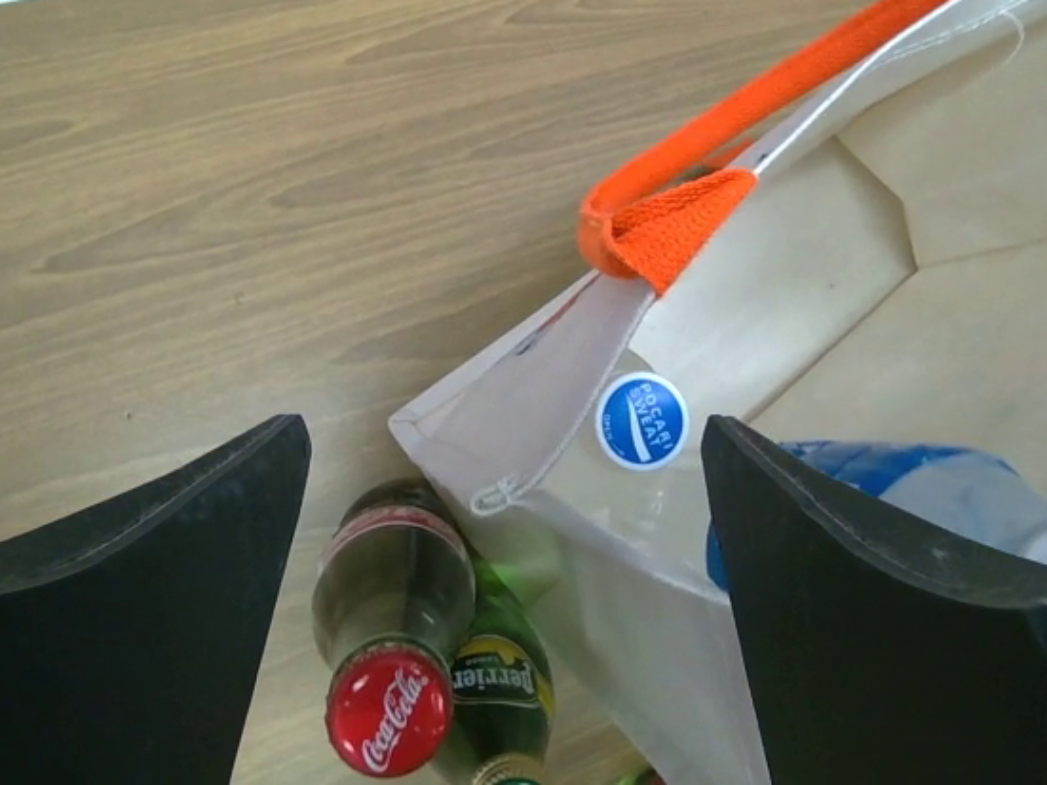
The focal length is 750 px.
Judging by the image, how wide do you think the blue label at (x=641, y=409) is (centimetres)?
2.7
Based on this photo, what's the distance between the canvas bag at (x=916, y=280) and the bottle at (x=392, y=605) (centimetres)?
38.5
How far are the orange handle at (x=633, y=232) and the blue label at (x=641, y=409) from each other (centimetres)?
6.3
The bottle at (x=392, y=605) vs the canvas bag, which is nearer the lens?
bottle
